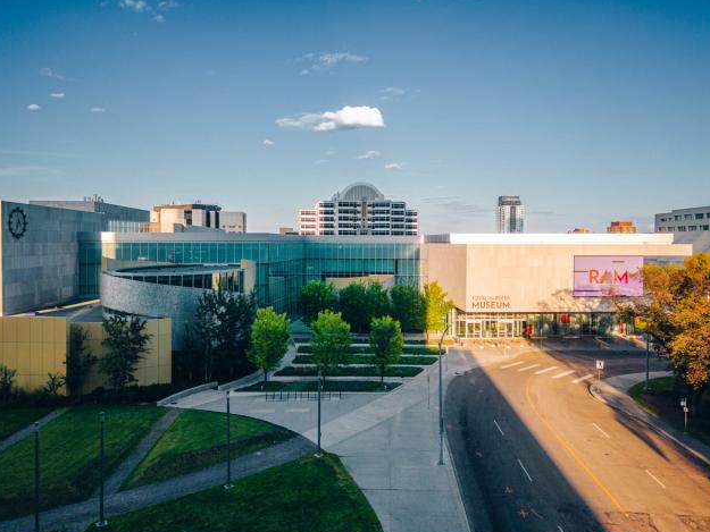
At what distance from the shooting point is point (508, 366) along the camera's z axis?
5521 centimetres

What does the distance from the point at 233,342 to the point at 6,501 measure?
23.8 metres

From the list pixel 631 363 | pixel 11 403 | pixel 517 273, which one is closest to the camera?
pixel 11 403

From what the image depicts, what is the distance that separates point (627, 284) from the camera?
7023cm

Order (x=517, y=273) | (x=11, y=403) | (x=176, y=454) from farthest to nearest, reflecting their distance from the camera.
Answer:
(x=517, y=273), (x=11, y=403), (x=176, y=454)

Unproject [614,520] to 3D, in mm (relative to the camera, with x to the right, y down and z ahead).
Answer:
(12291, 12082, 23584)

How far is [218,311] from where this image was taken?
4787 centimetres

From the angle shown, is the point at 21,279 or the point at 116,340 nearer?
the point at 116,340

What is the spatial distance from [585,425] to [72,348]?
4069cm

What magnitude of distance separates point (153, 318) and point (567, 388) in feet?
128

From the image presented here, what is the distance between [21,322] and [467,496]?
3605 cm

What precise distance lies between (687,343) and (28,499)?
135 ft

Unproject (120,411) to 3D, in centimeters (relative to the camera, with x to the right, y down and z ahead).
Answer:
(-1816, 1130, 3874)

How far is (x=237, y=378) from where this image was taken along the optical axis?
155 ft

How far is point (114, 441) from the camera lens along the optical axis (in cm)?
3289

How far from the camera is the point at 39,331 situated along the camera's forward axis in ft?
131

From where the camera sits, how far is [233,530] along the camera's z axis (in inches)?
888

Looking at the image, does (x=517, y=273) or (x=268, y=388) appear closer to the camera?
(x=268, y=388)

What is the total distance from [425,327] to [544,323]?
18.6 meters

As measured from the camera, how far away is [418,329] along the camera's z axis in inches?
2803

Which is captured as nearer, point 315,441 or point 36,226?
point 315,441

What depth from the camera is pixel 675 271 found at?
1633 inches

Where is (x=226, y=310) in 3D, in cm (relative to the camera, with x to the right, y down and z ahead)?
(-1230, 426, 4784)
